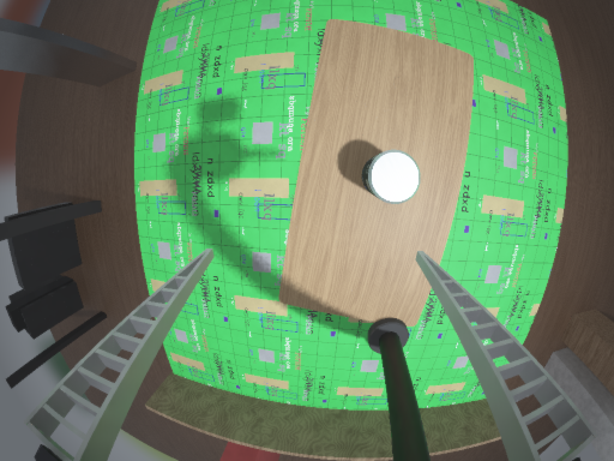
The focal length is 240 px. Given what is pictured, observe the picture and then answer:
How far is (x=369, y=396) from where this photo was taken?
0.536 meters

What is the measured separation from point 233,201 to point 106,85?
1.825 metres

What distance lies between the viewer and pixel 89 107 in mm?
1205

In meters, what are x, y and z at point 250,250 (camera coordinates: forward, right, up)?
(0.479, -0.114, -0.040)

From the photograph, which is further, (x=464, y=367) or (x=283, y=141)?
(x=464, y=367)

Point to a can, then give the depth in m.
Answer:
(391, 177), 0.305 m

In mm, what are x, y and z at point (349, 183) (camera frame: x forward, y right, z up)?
(421, 75, 84)

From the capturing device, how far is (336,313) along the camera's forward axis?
48.3 cm

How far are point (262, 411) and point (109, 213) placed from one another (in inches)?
65.48

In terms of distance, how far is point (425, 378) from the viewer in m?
0.502

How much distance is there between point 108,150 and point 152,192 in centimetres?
138.0

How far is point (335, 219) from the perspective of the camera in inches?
17.29

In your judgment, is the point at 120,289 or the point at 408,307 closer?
the point at 408,307

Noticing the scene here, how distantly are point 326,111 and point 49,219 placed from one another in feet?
5.625

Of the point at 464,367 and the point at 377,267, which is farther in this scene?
the point at 464,367

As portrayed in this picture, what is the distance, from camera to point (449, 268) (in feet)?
1.417

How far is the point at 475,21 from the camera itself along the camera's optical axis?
296 mm

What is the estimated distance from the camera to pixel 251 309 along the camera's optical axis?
512mm
